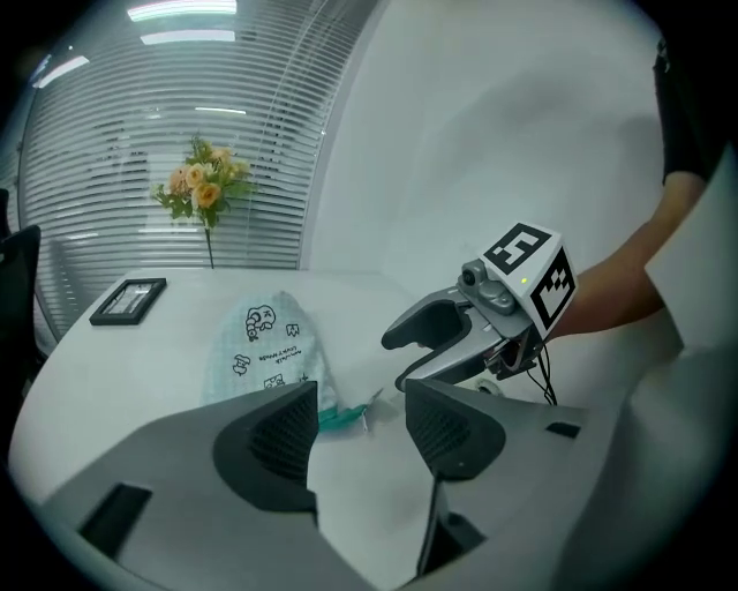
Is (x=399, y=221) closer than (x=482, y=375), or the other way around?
(x=482, y=375)

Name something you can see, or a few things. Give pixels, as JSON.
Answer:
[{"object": "blinds", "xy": [140, 163]}]

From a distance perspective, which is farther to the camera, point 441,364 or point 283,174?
point 283,174

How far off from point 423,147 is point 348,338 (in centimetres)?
61.9

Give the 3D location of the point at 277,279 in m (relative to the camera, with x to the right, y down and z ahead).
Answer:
(-0.241, -0.041, 0.423)

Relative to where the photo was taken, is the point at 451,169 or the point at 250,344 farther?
the point at 451,169

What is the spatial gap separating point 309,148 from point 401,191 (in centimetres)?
33.1

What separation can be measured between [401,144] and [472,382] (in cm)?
70.2

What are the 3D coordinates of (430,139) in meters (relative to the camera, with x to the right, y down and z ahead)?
(0.194, -0.496, 0.424)

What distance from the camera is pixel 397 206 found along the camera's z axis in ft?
1.89

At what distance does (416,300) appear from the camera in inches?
20.73

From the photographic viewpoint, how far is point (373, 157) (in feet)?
1.51

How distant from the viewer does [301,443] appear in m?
0.07

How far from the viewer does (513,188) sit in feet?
0.91

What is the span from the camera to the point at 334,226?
52.5cm

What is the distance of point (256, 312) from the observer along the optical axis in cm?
19.5

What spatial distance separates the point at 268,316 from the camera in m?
0.20

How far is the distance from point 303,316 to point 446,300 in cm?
18.8
